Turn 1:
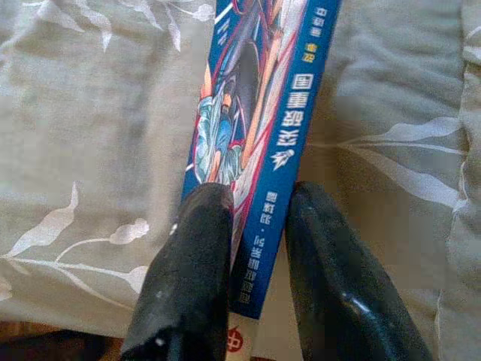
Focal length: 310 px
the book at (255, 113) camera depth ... 111 millimeters
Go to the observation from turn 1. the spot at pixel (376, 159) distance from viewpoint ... 199 millimeters
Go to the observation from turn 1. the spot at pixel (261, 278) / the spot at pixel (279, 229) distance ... 14 millimeters
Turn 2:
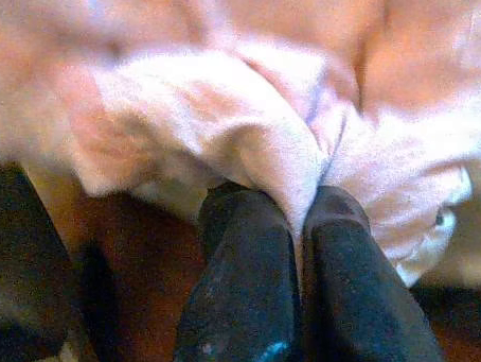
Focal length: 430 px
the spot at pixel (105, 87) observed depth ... 90 millimeters
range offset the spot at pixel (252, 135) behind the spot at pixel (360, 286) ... 20 millimeters
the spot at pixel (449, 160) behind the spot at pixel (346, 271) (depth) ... 49 millimeters
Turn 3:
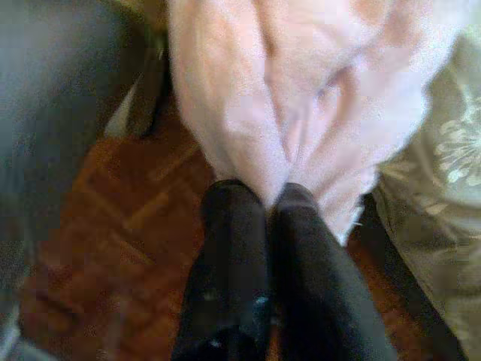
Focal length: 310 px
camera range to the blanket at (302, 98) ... 87 millimeters
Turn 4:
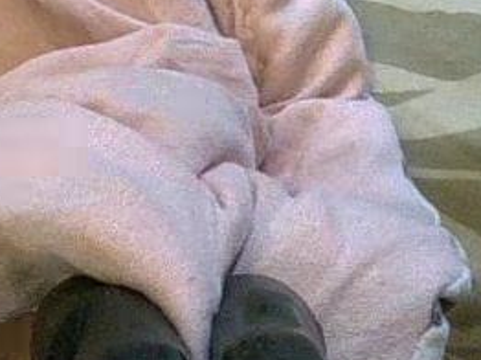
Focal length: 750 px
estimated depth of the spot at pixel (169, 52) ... 169 millimeters
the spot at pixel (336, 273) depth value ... 114 millimeters
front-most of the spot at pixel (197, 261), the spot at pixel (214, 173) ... The spot at pixel (197, 261)
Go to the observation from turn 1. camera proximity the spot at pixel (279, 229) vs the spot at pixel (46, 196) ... The spot at pixel (279, 229)
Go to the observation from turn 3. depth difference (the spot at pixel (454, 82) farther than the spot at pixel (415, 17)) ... 141 millimeters
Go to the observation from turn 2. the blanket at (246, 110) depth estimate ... 81 millimeters
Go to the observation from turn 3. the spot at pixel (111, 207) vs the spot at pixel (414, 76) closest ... The spot at pixel (414, 76)
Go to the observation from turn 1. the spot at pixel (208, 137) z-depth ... 199 millimeters
